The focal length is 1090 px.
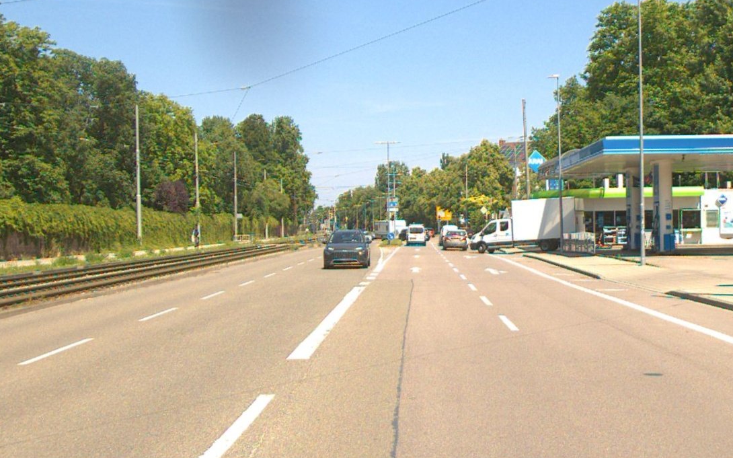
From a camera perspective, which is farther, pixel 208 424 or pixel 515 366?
pixel 515 366

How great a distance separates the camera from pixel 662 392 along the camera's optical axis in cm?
1012

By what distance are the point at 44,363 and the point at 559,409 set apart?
6.68 metres

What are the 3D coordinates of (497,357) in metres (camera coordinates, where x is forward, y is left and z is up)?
(12.91, -1.56, -1.47)

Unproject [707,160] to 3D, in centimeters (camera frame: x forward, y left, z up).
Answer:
(5613, -1796, 345)

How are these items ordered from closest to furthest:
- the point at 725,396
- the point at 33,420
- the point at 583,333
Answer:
the point at 33,420 < the point at 725,396 < the point at 583,333

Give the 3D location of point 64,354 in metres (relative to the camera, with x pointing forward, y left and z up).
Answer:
(13.99, 3.78, -1.51)

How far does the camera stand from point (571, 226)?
70.8 m

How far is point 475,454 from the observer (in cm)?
713

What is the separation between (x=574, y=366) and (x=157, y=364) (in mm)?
4762

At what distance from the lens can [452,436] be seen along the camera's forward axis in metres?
7.92

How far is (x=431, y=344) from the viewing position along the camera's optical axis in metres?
14.3

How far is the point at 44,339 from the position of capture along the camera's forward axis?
15.9 meters

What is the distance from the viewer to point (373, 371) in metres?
11.7

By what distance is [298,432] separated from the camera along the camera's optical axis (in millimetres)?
8029

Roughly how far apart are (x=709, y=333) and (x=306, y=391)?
27.2ft

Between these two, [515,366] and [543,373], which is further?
[515,366]

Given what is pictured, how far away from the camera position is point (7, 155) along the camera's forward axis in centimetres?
6992

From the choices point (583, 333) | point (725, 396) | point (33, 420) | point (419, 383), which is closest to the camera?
point (33, 420)

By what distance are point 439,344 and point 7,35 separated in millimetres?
59343

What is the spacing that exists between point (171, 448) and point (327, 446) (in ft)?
3.49

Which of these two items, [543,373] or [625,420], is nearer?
[625,420]

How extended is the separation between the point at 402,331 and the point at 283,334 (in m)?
1.77
